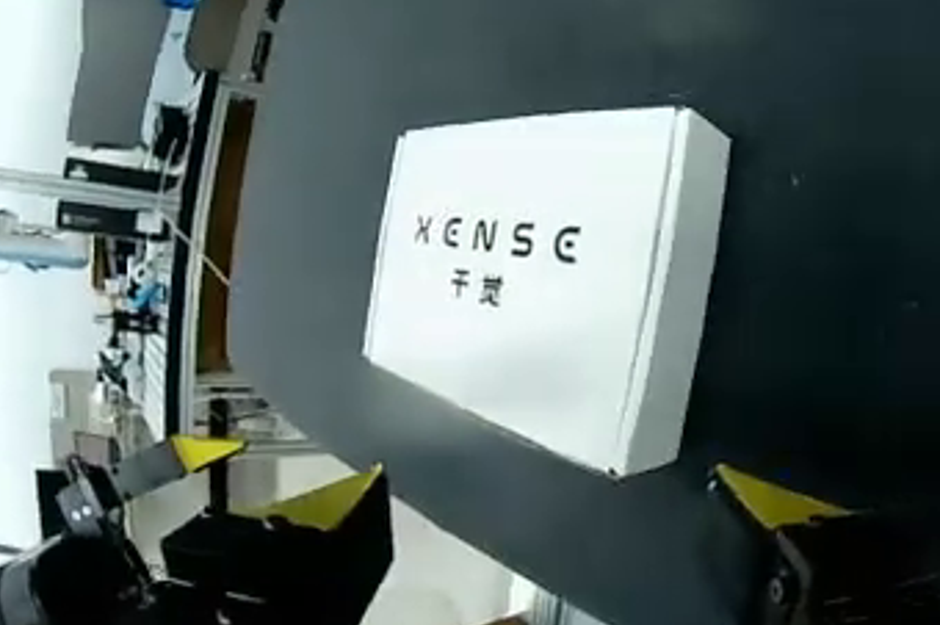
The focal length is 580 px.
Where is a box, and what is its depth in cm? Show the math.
Position in the image: (548, 316)
Edges: (515, 432), (568, 115)
Apparent span = sqrt((568 - 515)**2 + (432 - 115)**2) = 321 px
Real span ~ 13.5 cm
Depth = focal length * real span / apparent span = 580 * 13.5 / 321 = 24.4 cm
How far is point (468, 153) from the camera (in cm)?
28.3
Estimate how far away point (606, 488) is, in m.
0.26
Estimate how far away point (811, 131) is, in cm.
20.8
